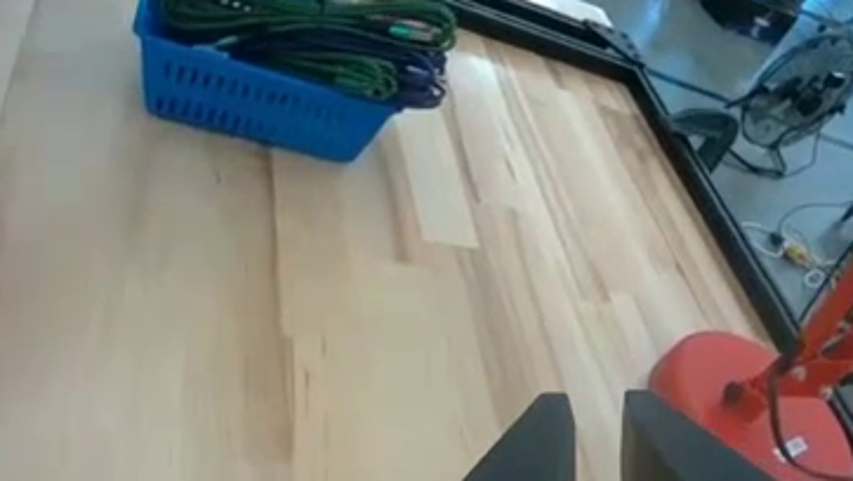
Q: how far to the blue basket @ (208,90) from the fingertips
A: The blue basket @ (208,90) is 389 millimetres away.
